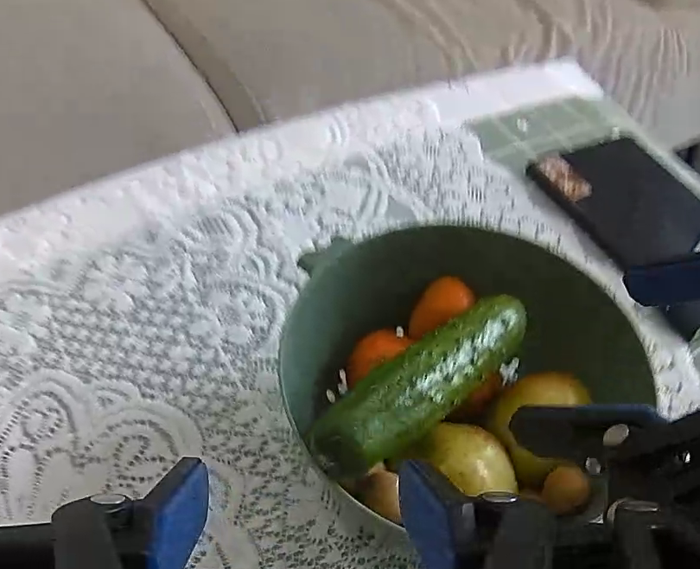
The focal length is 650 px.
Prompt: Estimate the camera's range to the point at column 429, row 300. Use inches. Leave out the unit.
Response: 14.5

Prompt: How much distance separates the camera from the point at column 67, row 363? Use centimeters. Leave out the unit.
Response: 38.6

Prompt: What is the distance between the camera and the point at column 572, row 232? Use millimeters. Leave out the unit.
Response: 500

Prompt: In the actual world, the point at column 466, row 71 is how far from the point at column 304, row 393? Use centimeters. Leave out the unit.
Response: 50.0

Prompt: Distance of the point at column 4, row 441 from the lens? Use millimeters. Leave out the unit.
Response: 343

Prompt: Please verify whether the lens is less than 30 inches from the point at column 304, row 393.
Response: Yes

